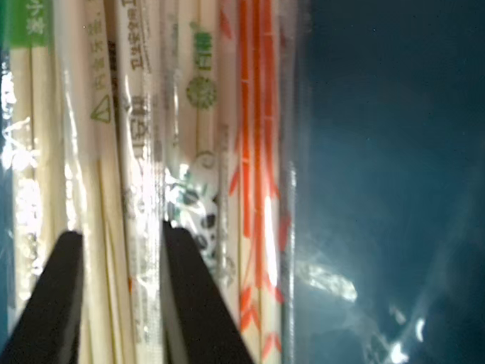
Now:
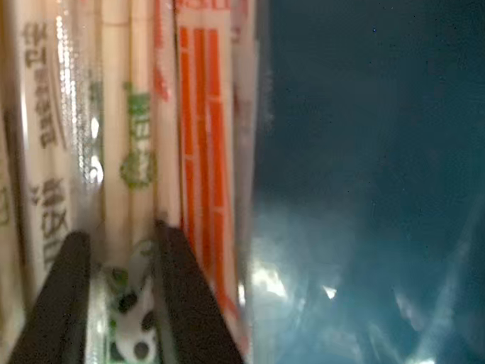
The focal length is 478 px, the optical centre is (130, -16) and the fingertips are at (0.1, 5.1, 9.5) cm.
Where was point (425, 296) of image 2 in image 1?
[445, 210]
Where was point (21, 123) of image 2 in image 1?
[118, 48]
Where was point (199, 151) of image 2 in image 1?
[253, 75]
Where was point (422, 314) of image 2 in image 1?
[439, 227]
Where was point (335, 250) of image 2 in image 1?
[369, 168]
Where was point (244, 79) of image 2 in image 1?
[288, 22]
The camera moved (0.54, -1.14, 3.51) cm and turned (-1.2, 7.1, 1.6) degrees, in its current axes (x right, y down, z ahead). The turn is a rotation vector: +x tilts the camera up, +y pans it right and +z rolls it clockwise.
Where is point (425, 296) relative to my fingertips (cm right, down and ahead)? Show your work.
Match in image 1: (445, 210)
Lens distortion: small
Without the rotation = (445, 210) rotated by (1.2, -7.1, -1.6) degrees = (369, 175)
Parallax in y = 175 − 296 = -121 px
Pixels from centre = 175 − (-16) = 191 px
Depth = (focal length × move down − pixels from centre × move ahead) / parallax = (478 × (-1.14) − 191 × 3.51) / (-121) = (-544.92 − 670.41) / (-121) = -1215.33 / (-121) = 10.0 cm
Right of the camera ≈ 6.2 cm
Down from the camera ≈ 6.1 cm
Offset = (right, down, depth) − fingertips = (6.2, 6.1, 10.0) − (0.1, 5.1, 9.5) = (6.1, 1.0, 0.5) cm
Would the fingertips close on that exact spot? no
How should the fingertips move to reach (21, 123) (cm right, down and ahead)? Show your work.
Match in image 1: (118, 48)
Lens distortion: small
Without the rotation = (118, 48) rotated by (1.2, -7.1, -1.6) degrees = (60, 40)
Parallax in y = 40 − 123 = -83 px
Pixels from centre = 40 − (-16) = 56 px
Depth = (focal length × move down − pixels from centre × move ahead) / parallax = (478 × (-1.14) − 56 × 3.51) / (-83) = (-544.92 − 196.56) / (-83) = -741.48 / (-83) = 8.9 cm
Right of the camera ≈ -2.0 cm
Down from the camera ≈ 2.4 cm
Offset = (right, down, depth) − fingertips = (-2.0, 2.4, 8.9) − (0.1, 5.1, 9.5) = (-2.1, -2.7, -0.6) cm
Would the fingertips close on that exact spot? no
